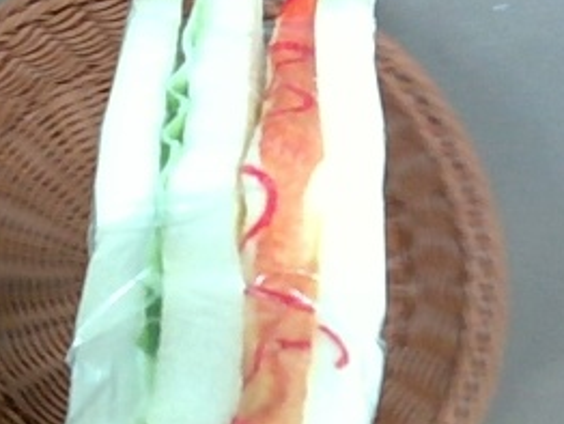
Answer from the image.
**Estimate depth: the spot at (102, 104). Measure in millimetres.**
394 mm.

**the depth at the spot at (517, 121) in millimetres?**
406 mm.

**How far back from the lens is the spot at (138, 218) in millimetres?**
138 mm.

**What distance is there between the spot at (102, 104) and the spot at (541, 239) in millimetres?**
224 mm.

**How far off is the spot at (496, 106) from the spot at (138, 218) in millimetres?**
301 mm.

